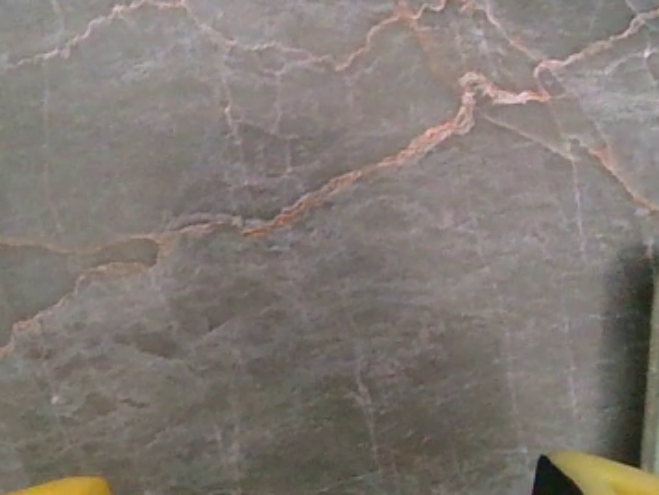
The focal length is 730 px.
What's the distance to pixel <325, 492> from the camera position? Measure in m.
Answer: 0.116
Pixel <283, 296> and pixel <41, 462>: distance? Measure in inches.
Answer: 1.8
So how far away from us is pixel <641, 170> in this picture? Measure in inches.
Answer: 4.6
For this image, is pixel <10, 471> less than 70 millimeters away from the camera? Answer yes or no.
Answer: no
